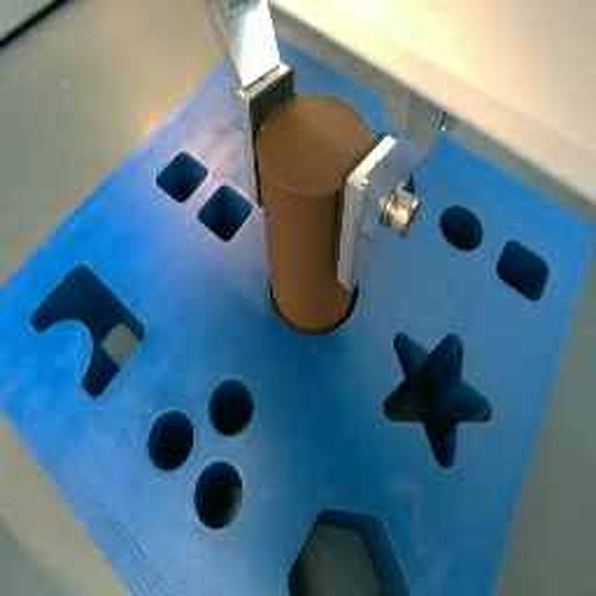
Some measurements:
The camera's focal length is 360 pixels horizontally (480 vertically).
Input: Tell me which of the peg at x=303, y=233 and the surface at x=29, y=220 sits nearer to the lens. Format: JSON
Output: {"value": "peg at x=303, y=233"}
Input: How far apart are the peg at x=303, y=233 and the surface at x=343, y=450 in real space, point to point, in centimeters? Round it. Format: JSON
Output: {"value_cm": 7}
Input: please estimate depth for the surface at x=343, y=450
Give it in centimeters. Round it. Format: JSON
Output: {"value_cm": 15}
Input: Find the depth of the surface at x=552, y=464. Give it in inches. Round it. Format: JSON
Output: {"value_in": 8}
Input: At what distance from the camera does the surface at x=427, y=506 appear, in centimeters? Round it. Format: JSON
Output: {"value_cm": 14}
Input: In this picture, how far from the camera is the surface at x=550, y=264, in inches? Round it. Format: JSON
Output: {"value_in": 7}
